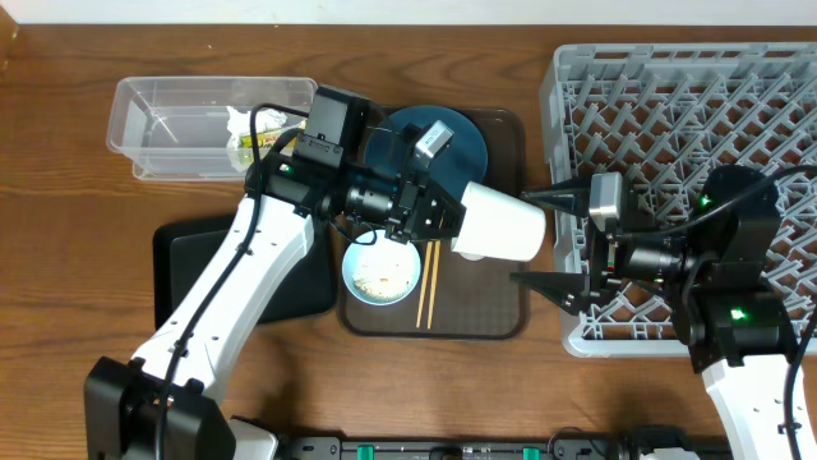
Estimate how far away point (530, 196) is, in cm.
61.3
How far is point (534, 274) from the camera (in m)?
0.561
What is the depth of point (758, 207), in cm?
47.6
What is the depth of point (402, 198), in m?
0.626
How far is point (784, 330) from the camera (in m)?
0.482
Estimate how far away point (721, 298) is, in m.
0.502
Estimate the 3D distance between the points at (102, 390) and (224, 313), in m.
0.096
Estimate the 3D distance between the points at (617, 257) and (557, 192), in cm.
9.4
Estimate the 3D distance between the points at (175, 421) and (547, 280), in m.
0.339
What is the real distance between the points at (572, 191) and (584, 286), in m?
0.109
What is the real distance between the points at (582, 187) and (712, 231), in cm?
12.7
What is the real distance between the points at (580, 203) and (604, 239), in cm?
7.1
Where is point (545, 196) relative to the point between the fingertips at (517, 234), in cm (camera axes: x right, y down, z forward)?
3.1, -4.0, 0.9
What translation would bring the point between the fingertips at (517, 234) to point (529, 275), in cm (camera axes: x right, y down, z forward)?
0.4, 3.9, -3.6
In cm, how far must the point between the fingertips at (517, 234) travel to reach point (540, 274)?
5.7
